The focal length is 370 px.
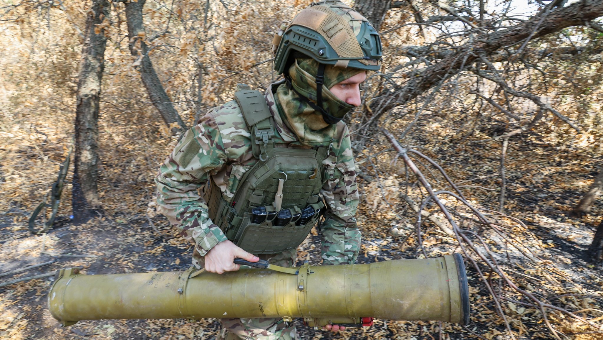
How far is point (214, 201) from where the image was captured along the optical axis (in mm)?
2275

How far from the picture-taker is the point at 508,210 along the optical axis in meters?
4.92

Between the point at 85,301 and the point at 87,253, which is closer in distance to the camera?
the point at 85,301

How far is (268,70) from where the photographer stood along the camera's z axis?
200 inches

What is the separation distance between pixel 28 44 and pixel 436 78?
7409mm

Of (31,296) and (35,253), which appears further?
(35,253)

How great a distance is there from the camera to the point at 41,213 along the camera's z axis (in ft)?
16.8

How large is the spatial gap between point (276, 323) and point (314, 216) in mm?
674

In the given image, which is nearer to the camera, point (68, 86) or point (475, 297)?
point (475, 297)

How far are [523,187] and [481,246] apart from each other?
186cm

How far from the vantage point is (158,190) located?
6.78ft

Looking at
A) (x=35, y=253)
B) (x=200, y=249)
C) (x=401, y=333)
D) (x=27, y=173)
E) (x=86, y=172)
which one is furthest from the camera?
(x=27, y=173)

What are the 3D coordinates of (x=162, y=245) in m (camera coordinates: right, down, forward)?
(-1.69, 0.91, 4.54)

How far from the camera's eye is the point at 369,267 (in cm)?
185

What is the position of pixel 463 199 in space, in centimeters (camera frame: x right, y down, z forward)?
(124, 22, 287)

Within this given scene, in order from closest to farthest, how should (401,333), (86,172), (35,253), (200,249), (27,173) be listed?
(200,249), (401,333), (35,253), (86,172), (27,173)

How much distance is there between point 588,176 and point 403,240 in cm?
347

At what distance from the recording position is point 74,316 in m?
1.99

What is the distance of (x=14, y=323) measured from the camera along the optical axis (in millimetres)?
3230

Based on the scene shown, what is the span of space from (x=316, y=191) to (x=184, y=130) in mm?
3274

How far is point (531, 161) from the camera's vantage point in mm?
6098

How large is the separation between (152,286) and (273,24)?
12.1 ft

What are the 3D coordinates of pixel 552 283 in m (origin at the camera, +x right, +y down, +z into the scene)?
(2.20, 0.99, 3.29)
